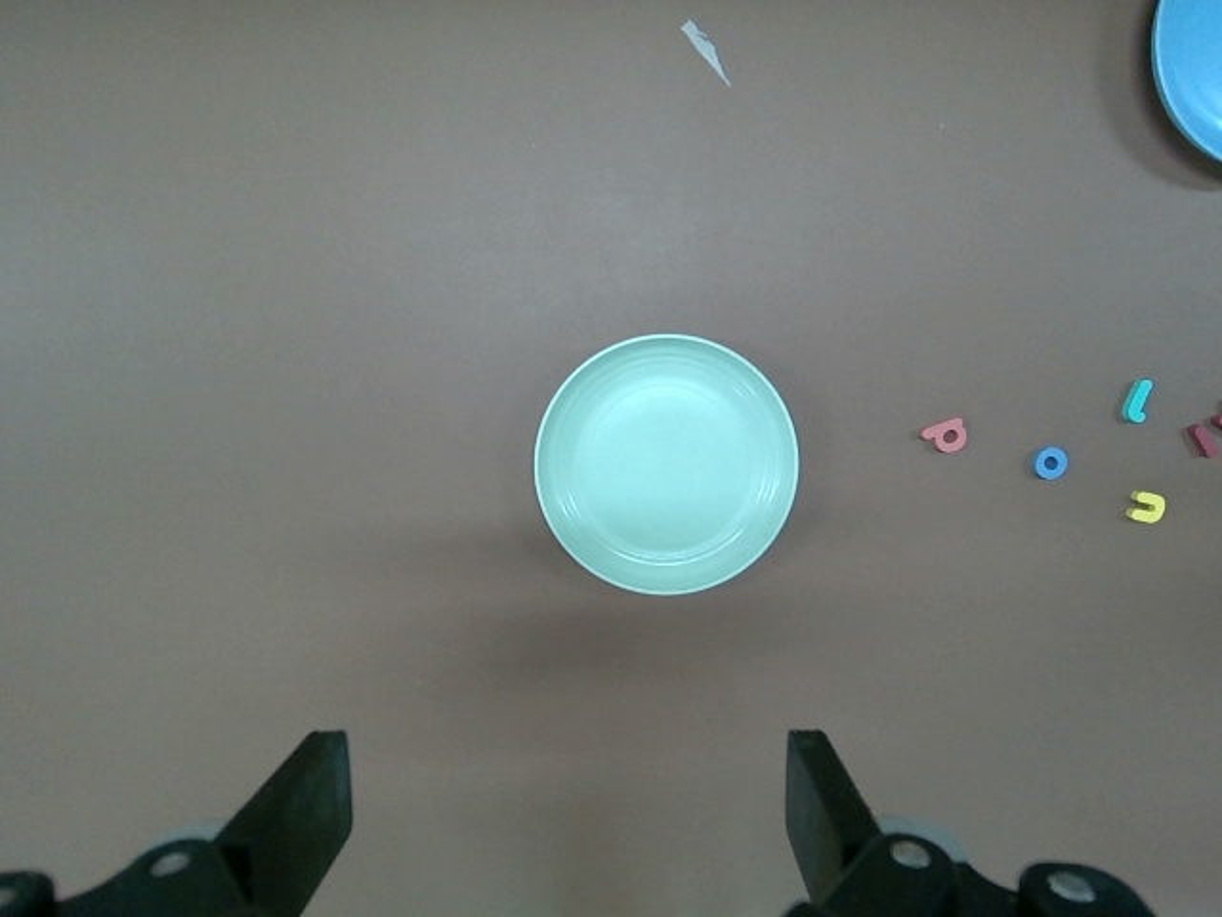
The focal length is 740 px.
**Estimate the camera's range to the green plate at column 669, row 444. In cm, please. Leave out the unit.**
57.1

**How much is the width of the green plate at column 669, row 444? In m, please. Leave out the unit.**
0.196

